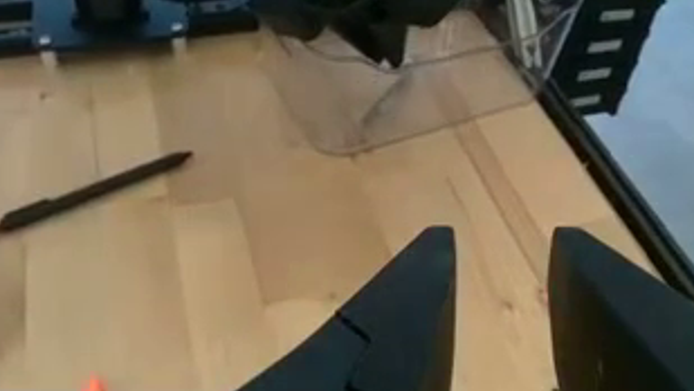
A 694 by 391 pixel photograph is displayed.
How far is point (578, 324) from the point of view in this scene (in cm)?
8.8

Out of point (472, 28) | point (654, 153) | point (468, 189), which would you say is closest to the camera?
point (468, 189)

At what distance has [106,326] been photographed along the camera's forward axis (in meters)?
0.484

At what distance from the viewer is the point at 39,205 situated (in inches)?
21.28

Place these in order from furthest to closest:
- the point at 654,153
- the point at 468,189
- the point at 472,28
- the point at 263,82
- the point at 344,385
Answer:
the point at 654,153 → the point at 472,28 → the point at 263,82 → the point at 468,189 → the point at 344,385

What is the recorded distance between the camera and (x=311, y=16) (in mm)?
482

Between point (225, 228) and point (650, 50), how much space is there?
6.519ft

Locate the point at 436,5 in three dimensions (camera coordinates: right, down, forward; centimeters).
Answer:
(6.1, -12.8, 47.9)

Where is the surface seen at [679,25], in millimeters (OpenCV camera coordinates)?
(1113, -566, 2283)

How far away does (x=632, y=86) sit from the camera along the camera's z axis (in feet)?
6.654

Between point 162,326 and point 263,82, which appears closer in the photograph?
point 162,326

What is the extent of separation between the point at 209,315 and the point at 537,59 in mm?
370

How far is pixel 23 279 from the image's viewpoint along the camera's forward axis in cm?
50.6

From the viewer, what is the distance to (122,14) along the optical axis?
663 millimetres

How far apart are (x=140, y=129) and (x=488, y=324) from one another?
0.318 meters

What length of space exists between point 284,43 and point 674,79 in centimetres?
179.5

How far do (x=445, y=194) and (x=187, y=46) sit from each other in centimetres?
28.7

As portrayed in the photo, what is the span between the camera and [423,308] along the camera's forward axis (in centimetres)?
7.6

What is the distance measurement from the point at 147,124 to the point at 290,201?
143mm

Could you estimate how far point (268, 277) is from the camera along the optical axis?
514 millimetres

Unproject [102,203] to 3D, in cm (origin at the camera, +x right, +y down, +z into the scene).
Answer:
(-17.5, 0.4, 55.3)

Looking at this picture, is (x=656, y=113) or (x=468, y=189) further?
(x=656, y=113)

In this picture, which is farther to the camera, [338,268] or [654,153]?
[654,153]
